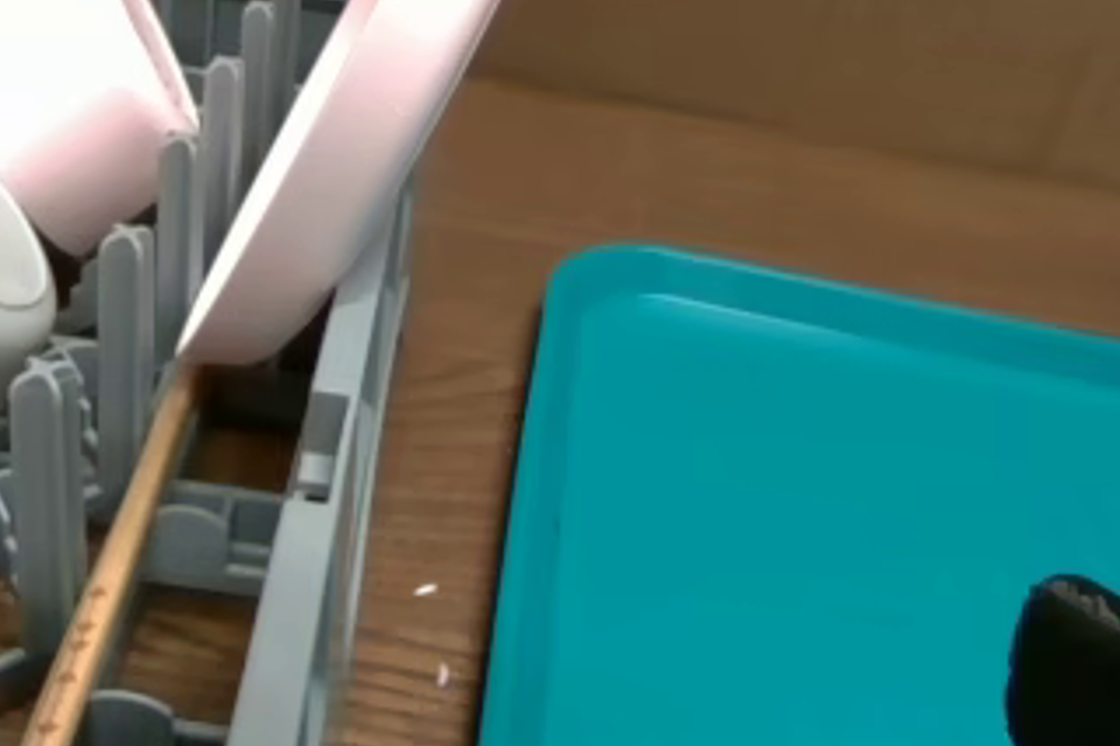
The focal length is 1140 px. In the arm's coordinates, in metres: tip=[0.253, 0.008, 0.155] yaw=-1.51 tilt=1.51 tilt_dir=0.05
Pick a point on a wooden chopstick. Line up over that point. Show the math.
Wooden chopstick: at (92, 635)
Going straight down, the gripper lands: below the image
Gap right in the image: about -0.055 m
Gap up in the image: about 0.093 m
Image right, in the arm's axes = (cos(yaw), sin(yaw)) = (cos(-1.51), sin(-1.51)) = (0.061, -0.998)
Image up, in the arm's axes = (-sin(yaw), cos(yaw)) = (0.998, 0.061)
Move = gap right * image right + gap up * image up = -0.055 * (0.061, -0.998) + 0.093 * (0.998, 0.061) = (0.089, 0.061) m
New position = tip + move = (0.253, 0.008) + (0.089, 0.061) = (0.342, 0.069) m
Length of the move = sqrt(0.089^2 + 0.061^2) = 0.108 m
Already lined up (within 0.02 m)? 0.108 >= 0.02, so no
